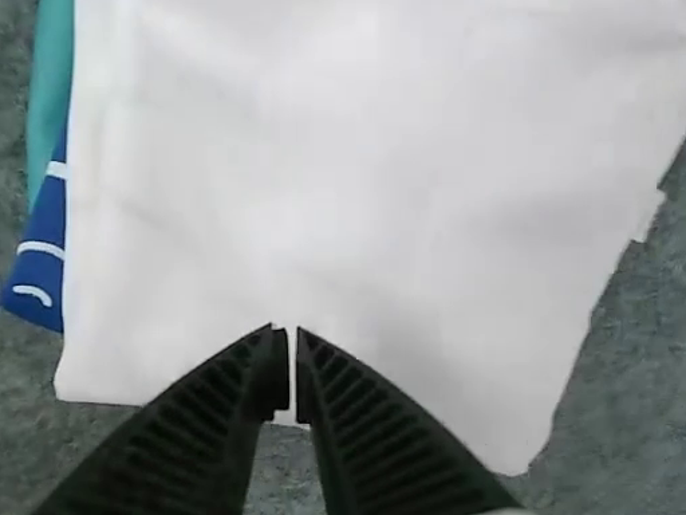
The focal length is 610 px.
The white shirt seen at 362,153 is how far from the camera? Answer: 18.8 cm
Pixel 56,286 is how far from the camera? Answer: 18.5 cm
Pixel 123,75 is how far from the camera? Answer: 16.5 cm
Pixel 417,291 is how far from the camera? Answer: 20.0 cm
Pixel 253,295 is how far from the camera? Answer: 19.2 cm
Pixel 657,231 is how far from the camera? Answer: 25.6 cm
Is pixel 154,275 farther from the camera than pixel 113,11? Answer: yep
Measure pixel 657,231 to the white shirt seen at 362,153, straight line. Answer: 14.3 cm
